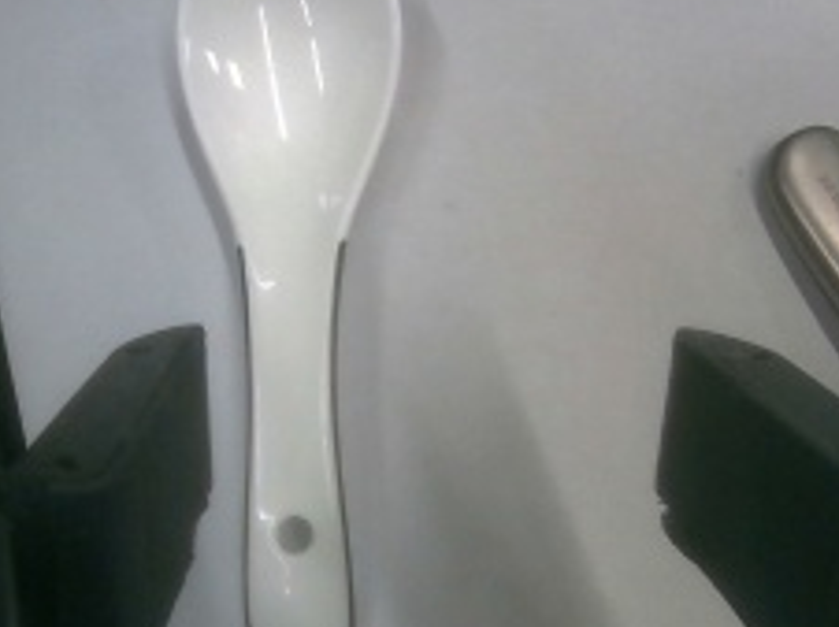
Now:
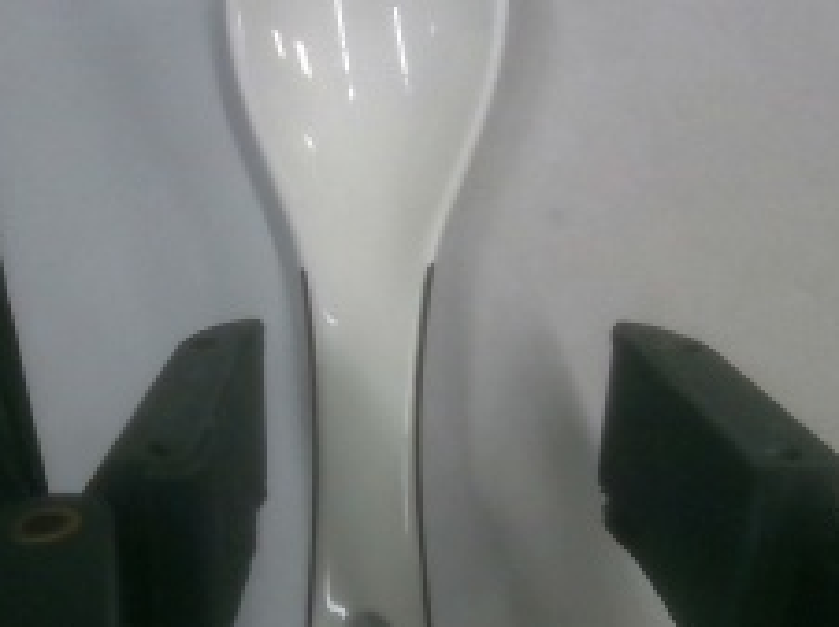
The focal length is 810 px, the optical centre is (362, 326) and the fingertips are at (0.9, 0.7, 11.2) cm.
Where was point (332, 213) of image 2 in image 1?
[262, 196]
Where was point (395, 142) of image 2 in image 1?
[313, 143]
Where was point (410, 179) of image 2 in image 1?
[326, 172]
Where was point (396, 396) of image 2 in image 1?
[315, 342]
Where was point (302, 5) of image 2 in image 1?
[236, 35]
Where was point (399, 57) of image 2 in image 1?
[316, 77]
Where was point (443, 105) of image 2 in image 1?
[353, 113]
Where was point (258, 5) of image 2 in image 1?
[199, 32]
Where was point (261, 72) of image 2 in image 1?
[202, 86]
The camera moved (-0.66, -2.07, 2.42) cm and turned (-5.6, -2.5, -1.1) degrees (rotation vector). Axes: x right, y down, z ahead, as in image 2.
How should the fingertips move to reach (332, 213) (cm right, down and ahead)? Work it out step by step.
Match in image 1: (262, 196)
Lens distortion: small
Corrected for the turn = (262, 196) rotated by (5.6, 2.5, 1.1) degrees = (299, 112)
Parallax in y = 112 - 213 = -101 px
Pixels from centre = 112 - 326 = -214 px
Depth = (focal length · move down - pixels from centre · move ahead) / parallax = (810 · (-2.07) - (-214) · 2.42) / (-101) = (-1676.7 - (-517.88)) / (-101) = -1158.82 / (-101) = 11.5 cm
Right of the camera = (x - centre x) · depth / focal length = (332 - 362) · 11.5 / 810 = -0.4 cm
Down from the camera = (y - centre y) · depth / focal length = (213 - 326) · 11.5 / 810 = -1.6 cm
Offset = (right, down, depth) - fingertips = (-0.4, -1.6, 11.5) - (0.9, 0.7, 11.2) = (-1.3, -2.3, 0.3) cm
Would closing now pinch that exact spot? no
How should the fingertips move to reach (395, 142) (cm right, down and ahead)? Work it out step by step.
Match in image 1: (313, 143)
Lens distortion: small
Corrected for the turn = (313, 143) rotated by (5.6, 2.5, 1.1) degrees = (352, 57)
Parallax in y = 57 - 142 = -85 px
Pixels from centre = 57 - 326 = -269 px
Depth = (focal length · move down - pixels from centre · move ahead) / parallax = (810 · (-2.07) - (-269) · 2.42) / (-85) = (-1676.7 - (-650.98)) / (-85) = -1025.72 / (-85) = 12.1 cm
Right of the camera = (x - centre x) · depth / focal length = (395 - 362) · 12.1 / 810 = 0.5 cm
Down from the camera = (y - centre y) · depth / focal length = (142 - 326) · 12.1 / 810 = -2.7 cm
Offset = (right, down, depth) - fingertips = (0.5, -2.7, 12.1) - (0.9, 0.7, 11.2) = (-0.4, -3.4, 0.9) cm
Would closing now pinch that exact spot? no
